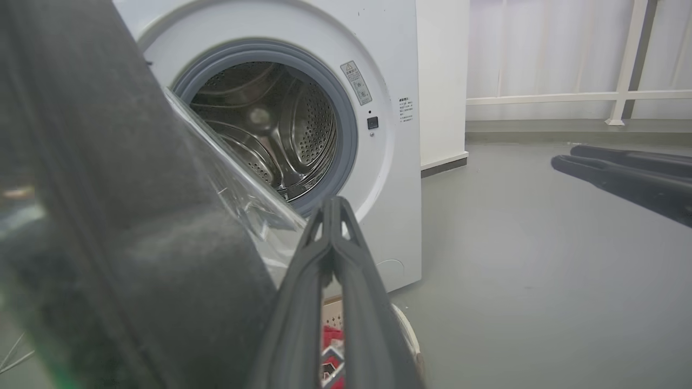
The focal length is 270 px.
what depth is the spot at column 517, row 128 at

Maybe 163.7 cm.

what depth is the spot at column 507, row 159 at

Maybe 136.2 cm.

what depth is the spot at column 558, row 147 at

Maybe 140.0 cm.

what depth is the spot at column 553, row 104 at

Maybe 153.1 cm.

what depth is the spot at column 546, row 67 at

Maybe 143.5 cm.

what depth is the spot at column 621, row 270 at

Maybe 66.3 cm.

